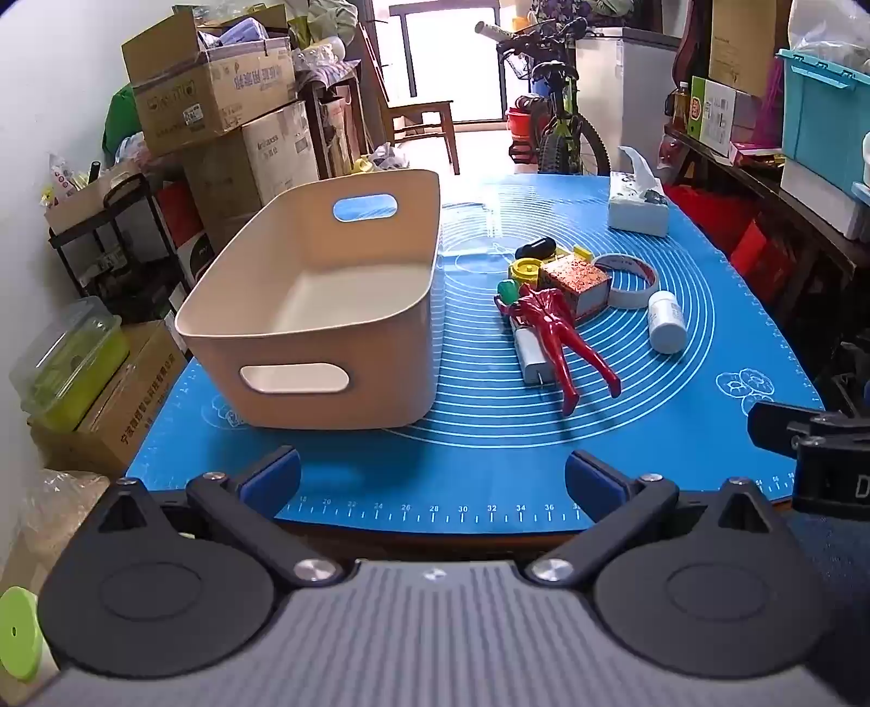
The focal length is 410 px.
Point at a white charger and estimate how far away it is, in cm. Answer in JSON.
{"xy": [530, 354], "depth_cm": 32.1}
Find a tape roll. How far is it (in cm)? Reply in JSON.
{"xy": [631, 280], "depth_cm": 42.5}
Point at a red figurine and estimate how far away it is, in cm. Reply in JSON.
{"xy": [555, 332], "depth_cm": 31.6}
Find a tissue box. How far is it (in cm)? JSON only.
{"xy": [639, 204], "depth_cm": 47.8}
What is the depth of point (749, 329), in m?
0.345
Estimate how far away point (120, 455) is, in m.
0.688
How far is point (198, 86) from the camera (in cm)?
65.5
